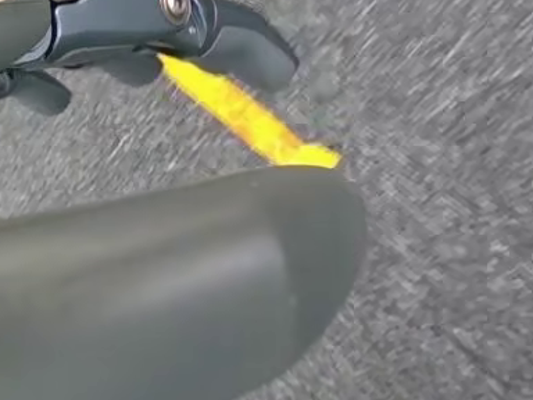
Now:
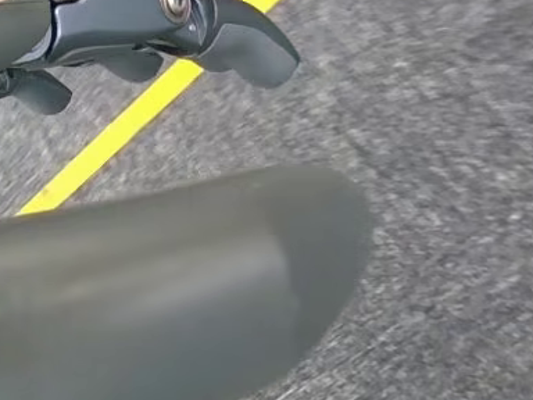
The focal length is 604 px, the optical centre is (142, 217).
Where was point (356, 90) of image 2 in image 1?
[400, 96]
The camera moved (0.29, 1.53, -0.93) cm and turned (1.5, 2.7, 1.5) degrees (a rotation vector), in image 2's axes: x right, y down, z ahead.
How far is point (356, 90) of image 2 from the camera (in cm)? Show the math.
Match in image 1: (400, 96)
Lens distortion: small
Corrected for the turn = (400, 96) rotated by (-1.5, -2.7, -1.5) degrees = (363, 108)
Parallax in y = 108 - 90 = 18 px
Pixels from centre = 108 - 217 = -109 px
Depth = (focal length · move down - pixels from centre · move ahead) / parallax = (604 · 1.53 - (-109) · (-0.93)) / 18 = (924.12 - 101.37) / 18 = 822.75 / 18 = 45.7 cm
